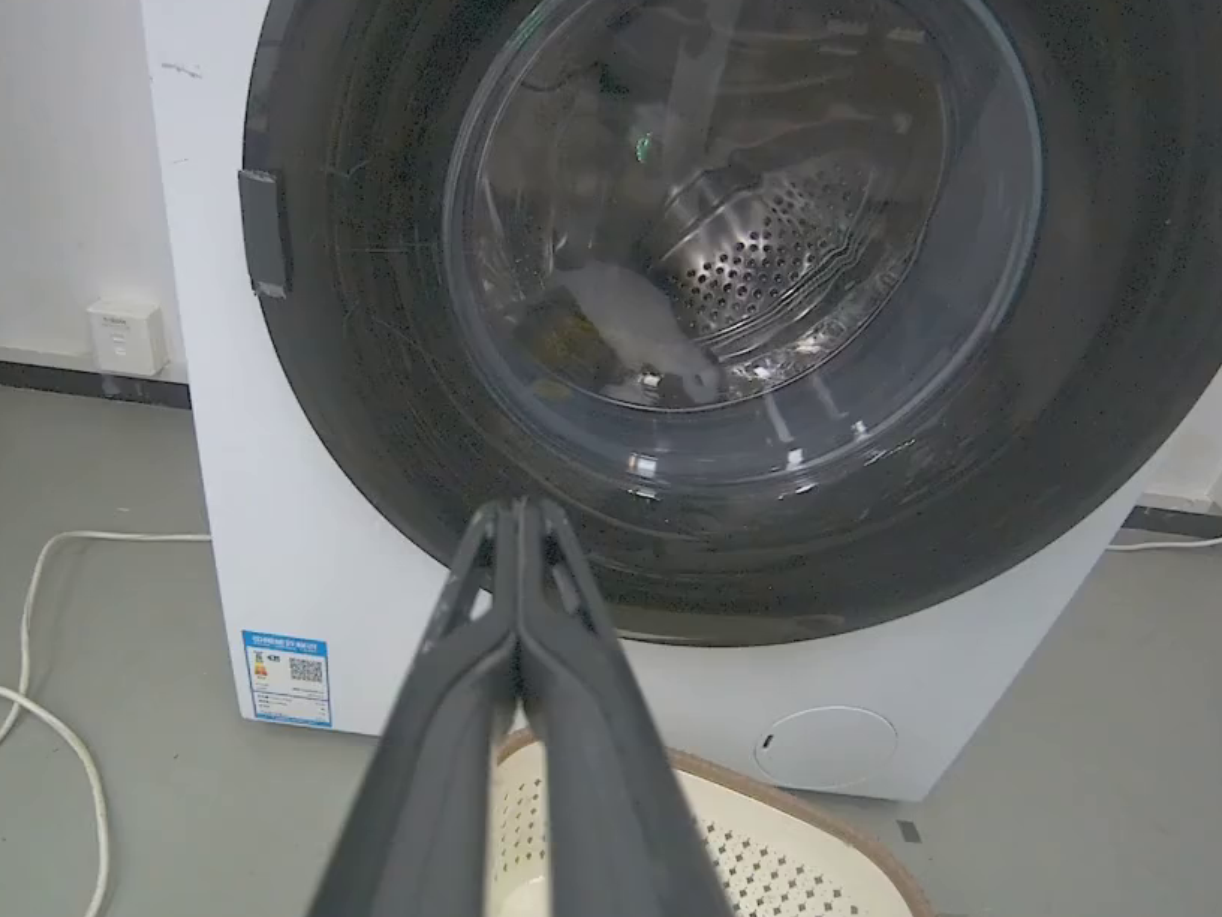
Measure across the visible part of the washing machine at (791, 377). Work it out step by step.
True size: about 56.1 cm
Edge pixels: (190, 377), (1210, 377)
Size in the image = 1210 - 190 = 1020 px
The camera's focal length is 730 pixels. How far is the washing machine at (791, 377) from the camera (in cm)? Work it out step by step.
Depth = focal length * true size / size in the image = 730 * 56.1 / 1020 = 40.1 cm
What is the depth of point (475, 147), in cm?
39.0
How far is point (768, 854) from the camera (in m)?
0.515
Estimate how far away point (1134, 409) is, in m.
0.368
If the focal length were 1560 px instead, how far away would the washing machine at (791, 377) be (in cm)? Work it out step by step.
Depth = focal length * true size / size in the image = 1560 * 56.1 / 1020 = 85.8 cm
